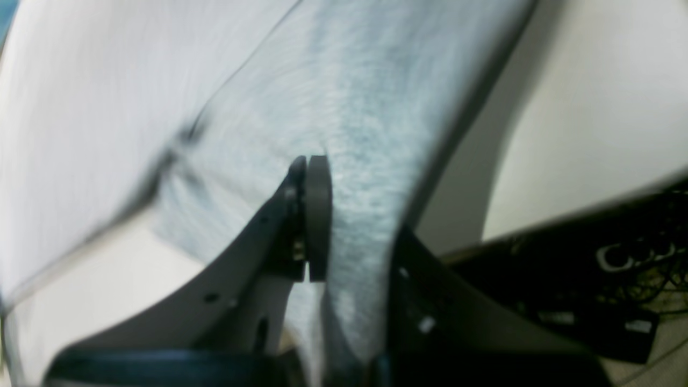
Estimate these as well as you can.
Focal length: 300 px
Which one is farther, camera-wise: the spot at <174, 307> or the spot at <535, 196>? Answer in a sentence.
Seen from the camera, of the spot at <174, 307> and the spot at <535, 196> the further one is the spot at <535, 196>.
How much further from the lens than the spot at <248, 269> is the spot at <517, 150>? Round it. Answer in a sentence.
Measured from the camera, the spot at <517, 150> sits behind the spot at <248, 269> by 5 cm.
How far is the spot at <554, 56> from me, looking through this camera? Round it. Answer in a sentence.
The spot at <554, 56> is at a depth of 11 cm.
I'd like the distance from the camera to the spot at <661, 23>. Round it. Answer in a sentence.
The spot at <661, 23> sits 10 cm from the camera.
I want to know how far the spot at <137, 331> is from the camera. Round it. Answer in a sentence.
From the lens, the spot at <137, 331> is about 5 cm away.
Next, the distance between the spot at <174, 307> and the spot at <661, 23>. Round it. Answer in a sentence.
The Euclidean distance from the spot at <174, 307> to the spot at <661, 23> measures 17 cm.
